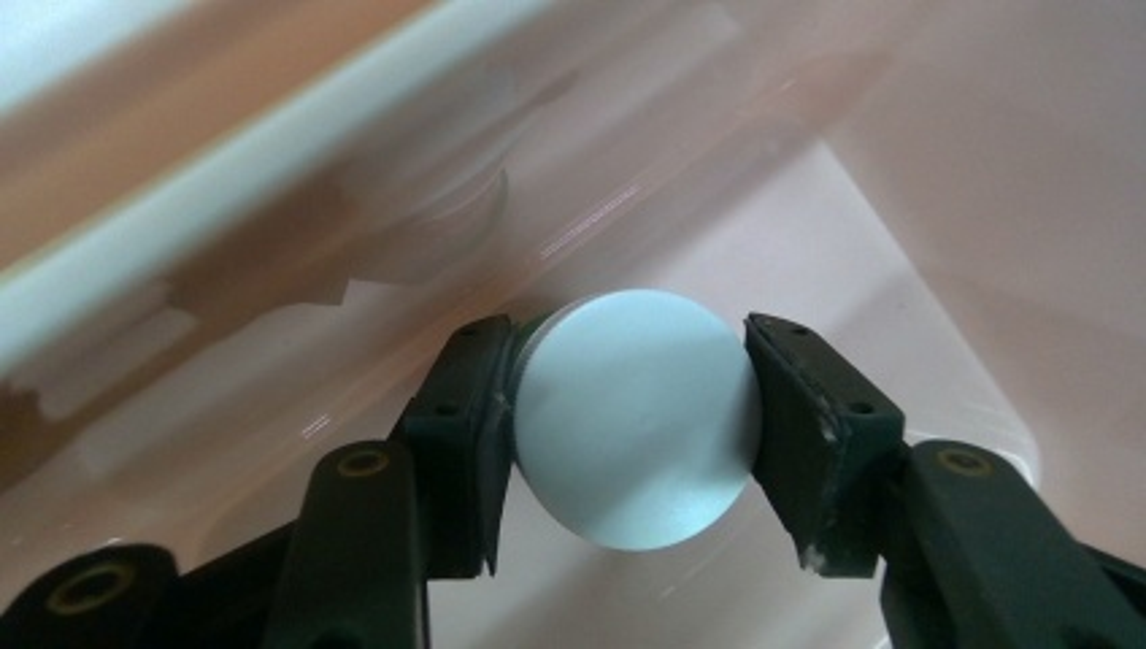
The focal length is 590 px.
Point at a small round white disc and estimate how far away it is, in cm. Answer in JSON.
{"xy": [631, 417], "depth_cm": 7.6}
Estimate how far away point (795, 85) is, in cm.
16.5
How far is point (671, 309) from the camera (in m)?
0.08
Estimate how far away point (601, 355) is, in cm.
7.7
